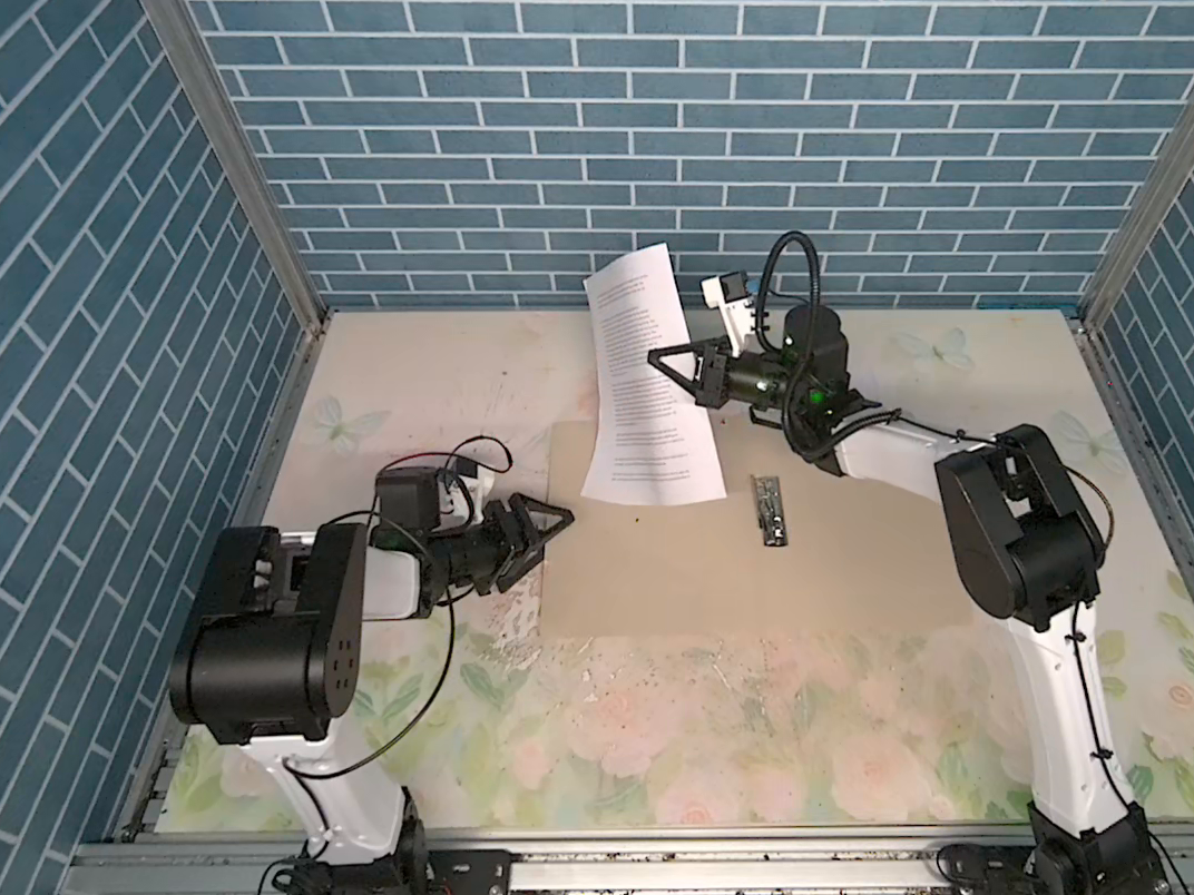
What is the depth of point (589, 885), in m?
0.768
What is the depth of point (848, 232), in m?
1.169
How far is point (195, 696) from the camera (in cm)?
48.3
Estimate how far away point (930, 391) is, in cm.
116.5
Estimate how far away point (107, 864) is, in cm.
78.2
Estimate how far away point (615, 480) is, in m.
1.043
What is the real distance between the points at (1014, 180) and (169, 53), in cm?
104.8
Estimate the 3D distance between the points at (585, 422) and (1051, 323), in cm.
72.7
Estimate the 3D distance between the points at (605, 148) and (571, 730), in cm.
69.9
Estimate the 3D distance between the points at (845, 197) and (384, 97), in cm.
60.9
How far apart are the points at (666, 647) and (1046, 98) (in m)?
0.806
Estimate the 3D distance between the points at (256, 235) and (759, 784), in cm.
94.8
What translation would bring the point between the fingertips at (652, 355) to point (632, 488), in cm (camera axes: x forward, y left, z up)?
6.9, 2.7, -16.2
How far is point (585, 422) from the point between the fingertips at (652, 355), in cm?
20.7
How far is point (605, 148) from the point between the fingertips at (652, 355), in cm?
30.3
